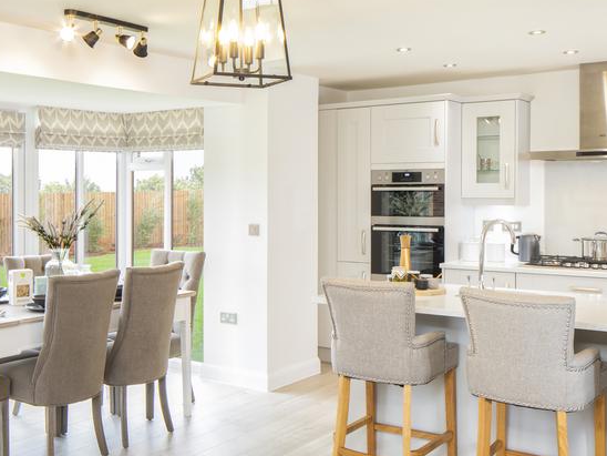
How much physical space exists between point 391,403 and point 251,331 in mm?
2014

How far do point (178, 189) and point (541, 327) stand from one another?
4.26m

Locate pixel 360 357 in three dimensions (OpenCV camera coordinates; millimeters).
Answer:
(261, 604, 3796)

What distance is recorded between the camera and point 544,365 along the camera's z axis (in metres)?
3.35

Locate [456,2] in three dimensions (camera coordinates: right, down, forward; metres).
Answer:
(0.75, -1.12, 4.23)

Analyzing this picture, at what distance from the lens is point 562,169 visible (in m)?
6.60

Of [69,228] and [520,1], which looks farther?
[69,228]

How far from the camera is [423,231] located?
665 centimetres

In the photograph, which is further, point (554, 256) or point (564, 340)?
point (554, 256)

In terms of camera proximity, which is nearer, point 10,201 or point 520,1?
point 520,1

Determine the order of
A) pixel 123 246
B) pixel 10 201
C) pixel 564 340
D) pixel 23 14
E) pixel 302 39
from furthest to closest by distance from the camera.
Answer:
pixel 123 246, pixel 10 201, pixel 302 39, pixel 23 14, pixel 564 340

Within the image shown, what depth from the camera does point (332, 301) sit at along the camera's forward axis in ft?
12.5

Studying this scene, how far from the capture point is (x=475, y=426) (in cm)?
410

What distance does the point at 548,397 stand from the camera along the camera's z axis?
336 cm

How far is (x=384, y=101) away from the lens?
22.1ft

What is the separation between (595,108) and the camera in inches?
244

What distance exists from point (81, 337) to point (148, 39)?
1923 mm

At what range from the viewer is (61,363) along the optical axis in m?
4.02

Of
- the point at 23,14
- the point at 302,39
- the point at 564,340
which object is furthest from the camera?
the point at 302,39

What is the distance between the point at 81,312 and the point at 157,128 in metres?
3.01

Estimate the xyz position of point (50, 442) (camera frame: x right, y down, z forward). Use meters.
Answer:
(-1.31, 1.11, 4.02)

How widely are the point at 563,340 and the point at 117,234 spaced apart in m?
4.73

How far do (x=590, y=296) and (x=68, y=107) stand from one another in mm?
4118
